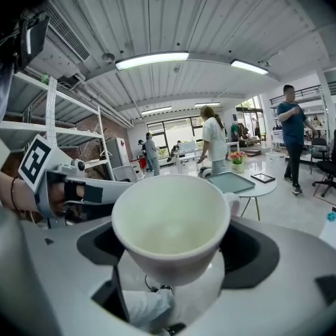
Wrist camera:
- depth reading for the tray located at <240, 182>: 0.58 m
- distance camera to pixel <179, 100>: 3.54 m
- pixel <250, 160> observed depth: 2.98 m
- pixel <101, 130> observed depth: 1.47 m
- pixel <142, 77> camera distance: 1.93 m
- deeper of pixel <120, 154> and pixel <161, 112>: Pixel <161, 112>
